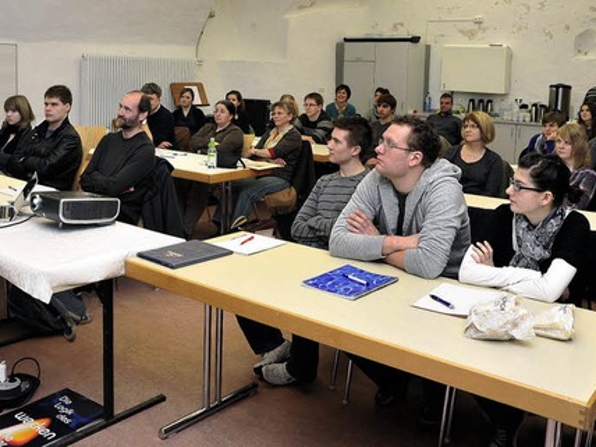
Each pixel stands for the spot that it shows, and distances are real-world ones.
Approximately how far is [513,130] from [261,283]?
757 cm

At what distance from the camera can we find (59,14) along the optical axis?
7.98m

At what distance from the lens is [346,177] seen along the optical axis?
3.58 meters

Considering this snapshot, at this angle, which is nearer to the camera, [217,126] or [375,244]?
[375,244]

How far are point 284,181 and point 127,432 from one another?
10.6 feet

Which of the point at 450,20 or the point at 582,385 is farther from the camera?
the point at 450,20

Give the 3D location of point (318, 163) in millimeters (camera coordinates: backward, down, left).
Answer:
(-6955, -546, -184)

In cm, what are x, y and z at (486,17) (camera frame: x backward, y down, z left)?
(-979, -264, -242)

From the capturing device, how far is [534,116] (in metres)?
9.43

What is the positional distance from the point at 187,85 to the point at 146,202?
543 cm

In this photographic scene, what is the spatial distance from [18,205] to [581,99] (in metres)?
7.67

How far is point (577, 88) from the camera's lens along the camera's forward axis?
30.5 feet

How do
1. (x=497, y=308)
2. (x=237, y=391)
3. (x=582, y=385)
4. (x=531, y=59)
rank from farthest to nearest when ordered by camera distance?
(x=531, y=59) → (x=237, y=391) → (x=497, y=308) → (x=582, y=385)

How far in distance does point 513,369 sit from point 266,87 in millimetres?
9065

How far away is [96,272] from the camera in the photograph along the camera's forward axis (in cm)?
271

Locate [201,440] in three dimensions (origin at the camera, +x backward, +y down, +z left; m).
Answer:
(-2.90, 0.83, 0.37)

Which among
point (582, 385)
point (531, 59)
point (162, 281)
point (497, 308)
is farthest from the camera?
point (531, 59)

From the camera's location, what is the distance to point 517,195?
8.97 feet

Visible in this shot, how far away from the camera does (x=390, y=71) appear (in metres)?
10.3

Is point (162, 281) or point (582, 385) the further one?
point (162, 281)

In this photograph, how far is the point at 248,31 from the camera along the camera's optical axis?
10.5 meters

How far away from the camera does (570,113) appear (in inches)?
370

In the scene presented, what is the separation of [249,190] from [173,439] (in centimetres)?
312
